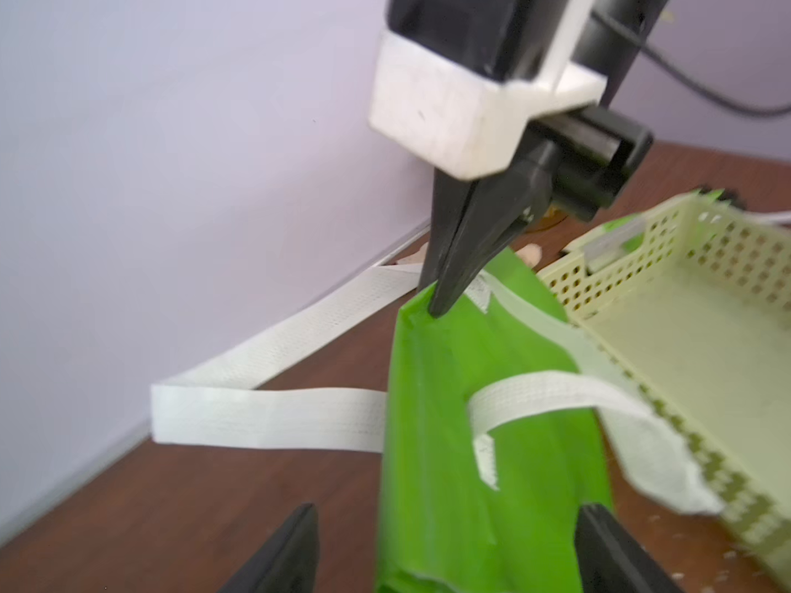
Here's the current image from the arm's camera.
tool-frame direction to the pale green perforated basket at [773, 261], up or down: down
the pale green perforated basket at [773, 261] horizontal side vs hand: right
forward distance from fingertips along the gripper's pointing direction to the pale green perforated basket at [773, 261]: 0.265 m
